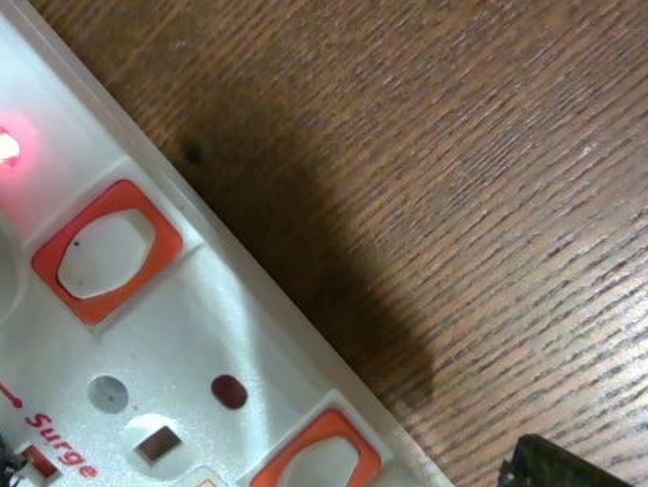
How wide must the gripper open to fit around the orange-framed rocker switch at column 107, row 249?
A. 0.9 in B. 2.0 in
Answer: A
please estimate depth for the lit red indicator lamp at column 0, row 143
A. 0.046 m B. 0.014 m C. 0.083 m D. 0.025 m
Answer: C
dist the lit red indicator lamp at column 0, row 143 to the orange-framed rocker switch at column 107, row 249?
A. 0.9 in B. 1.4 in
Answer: A
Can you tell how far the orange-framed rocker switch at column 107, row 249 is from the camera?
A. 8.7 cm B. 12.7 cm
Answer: A
